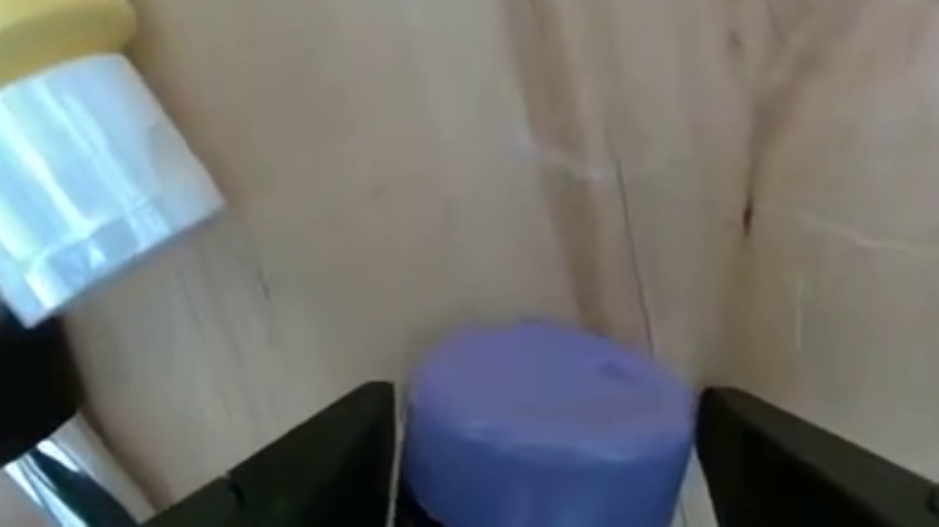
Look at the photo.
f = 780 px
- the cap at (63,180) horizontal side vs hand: left
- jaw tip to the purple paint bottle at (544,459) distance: 2.9cm
